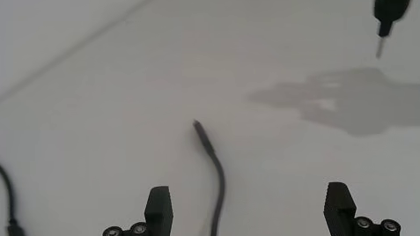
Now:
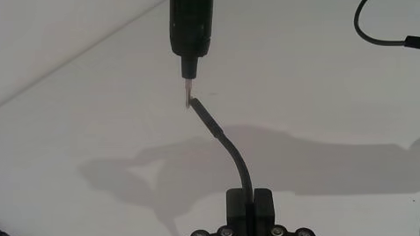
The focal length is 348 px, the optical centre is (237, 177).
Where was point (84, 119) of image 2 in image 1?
[146, 71]
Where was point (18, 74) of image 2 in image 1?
[74, 25]
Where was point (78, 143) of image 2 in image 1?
[144, 95]
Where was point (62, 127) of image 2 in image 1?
[125, 78]
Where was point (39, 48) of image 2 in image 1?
out of view
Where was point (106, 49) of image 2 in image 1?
[161, 0]
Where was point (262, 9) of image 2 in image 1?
out of view
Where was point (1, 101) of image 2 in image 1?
[58, 54]
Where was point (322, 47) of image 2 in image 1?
out of view
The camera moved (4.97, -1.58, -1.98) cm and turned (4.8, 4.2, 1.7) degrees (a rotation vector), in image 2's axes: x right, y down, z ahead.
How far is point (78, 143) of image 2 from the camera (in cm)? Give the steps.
Same point in image 1: (144, 95)
Lens distortion: small
Corrected for the turn = (144, 95) rotated by (-4.8, -4.2, -1.7) degrees = (116, 127)
Parallax in x = 116 - 78 = 38 px
Pixels from centre = 116 - 237 = -121 px
Depth = (focal length × move right - pixels from centre × move ahead) / parallax = (348 × 4.97 - (-121) × (-1.98)) / 38 = (1729.56 - 239.58) / 38 = 1489.98 / 38 = 39.2 cm
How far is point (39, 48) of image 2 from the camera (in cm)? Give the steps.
Same point in image 1: out of view, so can't triangulate
Depth by eye ≈ 52.4 cm
